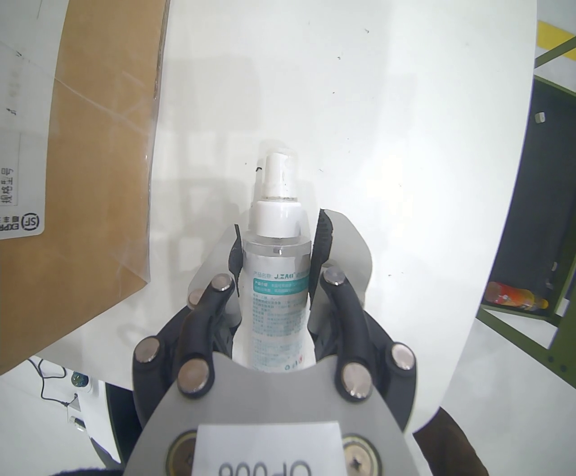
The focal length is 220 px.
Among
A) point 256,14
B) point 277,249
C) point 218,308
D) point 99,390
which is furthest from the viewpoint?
point 99,390

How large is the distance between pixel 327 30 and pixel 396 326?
199mm

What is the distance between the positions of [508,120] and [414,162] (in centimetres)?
6.7

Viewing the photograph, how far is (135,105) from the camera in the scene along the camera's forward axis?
12.9 centimetres

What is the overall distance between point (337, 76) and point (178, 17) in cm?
11.0

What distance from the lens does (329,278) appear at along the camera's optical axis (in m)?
0.086

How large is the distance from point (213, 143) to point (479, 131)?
0.556 feet

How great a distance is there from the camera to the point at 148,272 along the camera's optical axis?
0.163m

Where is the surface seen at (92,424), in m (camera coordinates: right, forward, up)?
(-0.552, 0.566, -0.570)

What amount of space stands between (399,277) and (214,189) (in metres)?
0.139

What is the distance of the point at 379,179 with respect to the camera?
0.446 ft

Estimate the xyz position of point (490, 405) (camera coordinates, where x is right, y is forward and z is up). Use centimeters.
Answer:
(89.1, 80.0, -74.1)

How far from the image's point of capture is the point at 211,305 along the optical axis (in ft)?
0.257

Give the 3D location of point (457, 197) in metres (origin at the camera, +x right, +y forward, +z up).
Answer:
(0.114, 0.133, 0.021)

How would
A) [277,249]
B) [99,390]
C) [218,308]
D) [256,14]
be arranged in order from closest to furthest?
[218,308], [277,249], [256,14], [99,390]

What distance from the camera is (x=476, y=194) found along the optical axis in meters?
0.132

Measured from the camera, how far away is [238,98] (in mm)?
135

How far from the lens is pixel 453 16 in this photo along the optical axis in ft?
0.383

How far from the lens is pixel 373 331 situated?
76mm

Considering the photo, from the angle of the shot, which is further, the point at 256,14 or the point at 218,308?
the point at 256,14

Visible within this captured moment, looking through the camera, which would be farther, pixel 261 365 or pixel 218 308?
pixel 261 365

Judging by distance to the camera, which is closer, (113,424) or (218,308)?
(218,308)

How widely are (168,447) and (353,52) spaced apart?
0.190m
